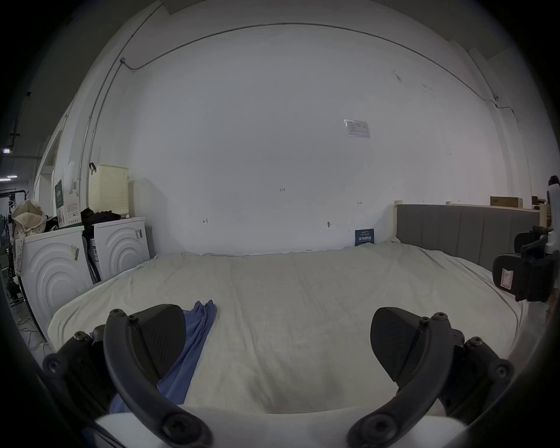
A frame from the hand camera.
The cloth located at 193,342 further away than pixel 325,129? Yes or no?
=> no
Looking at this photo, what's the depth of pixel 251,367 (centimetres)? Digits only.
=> 26.7
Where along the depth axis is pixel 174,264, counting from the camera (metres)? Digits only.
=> 0.918
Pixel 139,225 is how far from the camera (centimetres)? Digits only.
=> 109.0
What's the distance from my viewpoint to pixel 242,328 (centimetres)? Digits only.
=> 40.0
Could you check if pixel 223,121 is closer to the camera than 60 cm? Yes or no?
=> no
